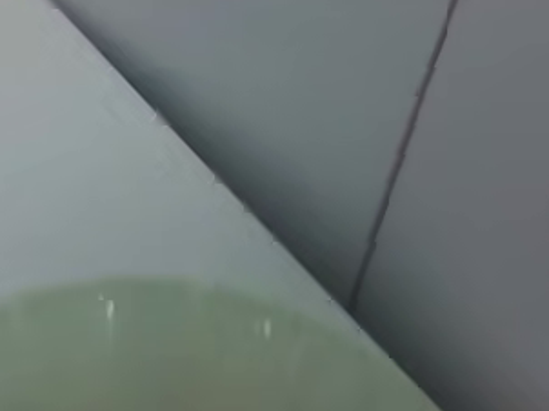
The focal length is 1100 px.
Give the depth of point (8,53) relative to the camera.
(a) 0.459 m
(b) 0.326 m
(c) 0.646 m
(c) 0.646 m
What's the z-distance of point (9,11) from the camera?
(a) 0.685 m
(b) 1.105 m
(a) 0.685 m
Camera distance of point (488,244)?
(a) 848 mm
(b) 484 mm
(b) 484 mm
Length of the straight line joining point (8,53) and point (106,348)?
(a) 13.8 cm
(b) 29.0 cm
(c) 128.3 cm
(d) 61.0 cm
(b) 29.0 cm
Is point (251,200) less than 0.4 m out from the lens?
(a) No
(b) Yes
(a) No
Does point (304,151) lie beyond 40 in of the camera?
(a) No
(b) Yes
(a) No
